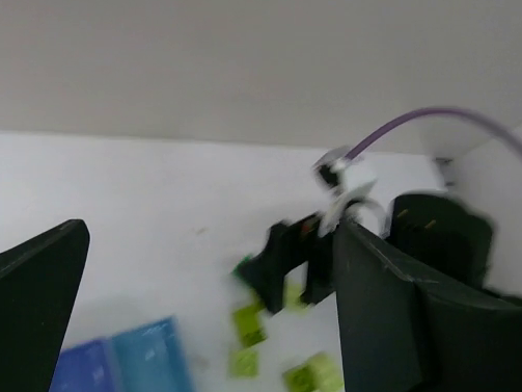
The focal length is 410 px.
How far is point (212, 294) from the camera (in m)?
0.54
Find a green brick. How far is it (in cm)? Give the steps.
Location: (300, 380)
Edges: (286, 387), (314, 375)
Span in pixels = sqrt((314 - 286)^2 + (387 - 375)^2) = 30 px
Physical span: about 3.9 cm
Distance from the camera = focal length * physical span / span in pixels = 410 * 3.9 / 30 = 53.3 cm
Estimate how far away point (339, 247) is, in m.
0.14
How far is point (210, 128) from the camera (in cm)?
60.3
